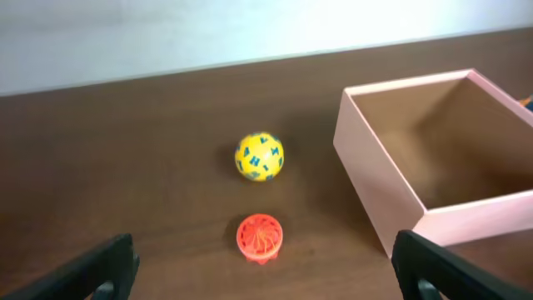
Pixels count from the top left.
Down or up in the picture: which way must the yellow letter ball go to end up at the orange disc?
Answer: Down
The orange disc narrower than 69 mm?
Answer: Yes
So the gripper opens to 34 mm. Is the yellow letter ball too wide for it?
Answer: Yes
